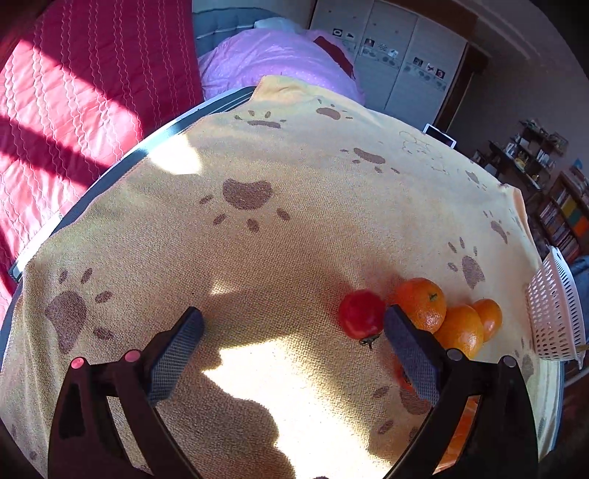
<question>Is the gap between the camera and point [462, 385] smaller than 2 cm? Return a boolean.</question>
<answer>False</answer>
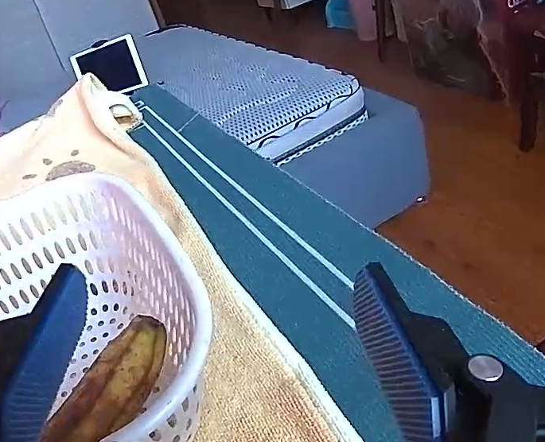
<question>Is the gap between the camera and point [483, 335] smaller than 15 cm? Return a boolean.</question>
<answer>False</answer>
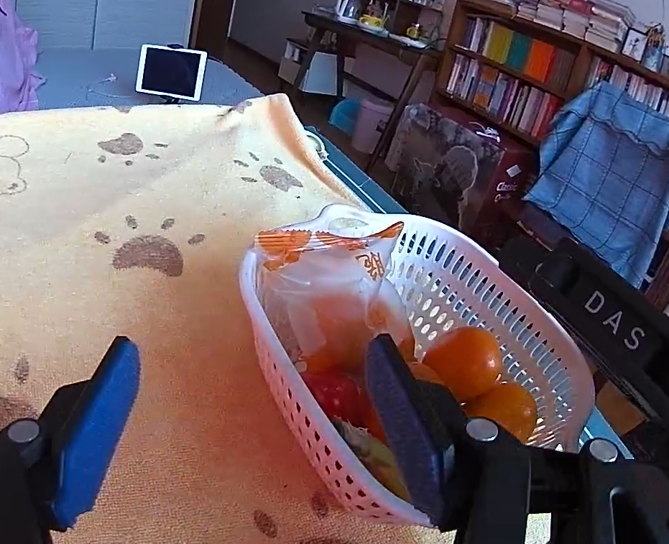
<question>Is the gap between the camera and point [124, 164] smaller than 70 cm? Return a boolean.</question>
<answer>True</answer>
